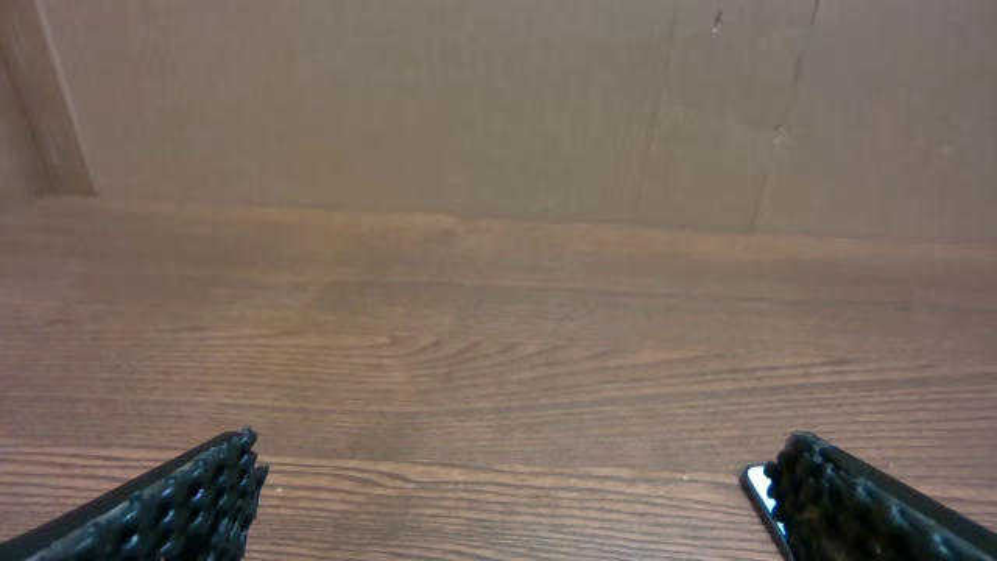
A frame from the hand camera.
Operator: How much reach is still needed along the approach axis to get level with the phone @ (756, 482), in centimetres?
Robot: 14.0
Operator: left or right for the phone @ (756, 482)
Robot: right
